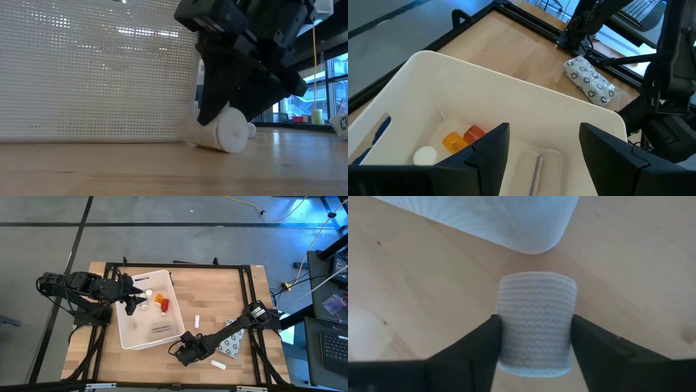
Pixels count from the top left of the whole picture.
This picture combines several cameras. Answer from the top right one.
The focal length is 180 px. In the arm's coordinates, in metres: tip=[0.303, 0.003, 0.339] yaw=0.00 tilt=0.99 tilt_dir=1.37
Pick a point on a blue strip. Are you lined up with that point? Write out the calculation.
Blue strip: pixel (378, 132)
Going straight down, the gripper lands at: (482, 195)
Error right in the image ≈ -0.160 m
Error up in the image ≈ 0.048 m
Image right, in the arm's axes = (cos(yaw), sin(yaw)) = (cos(0.00), sin(0.00)) = (1.000, 0.000)
Image up, in the arm's axes = (-sin(yaw), cos(yaw)) = (0.000, 1.000)
Move = error right × image right + error up × image up = -0.160 × (1.000, 0.000) + 0.048 × (0.000, 1.000) = (-0.160, 0.048) m
New position = tip + move = (0.303, 0.003) + (-0.160, 0.048) = (0.143, 0.051) m
Distance to move = √((-0.160)² + 0.048²) = 0.167 m
Lined up (within 0.02 m)? 0.167 ≥ 0.02, so no
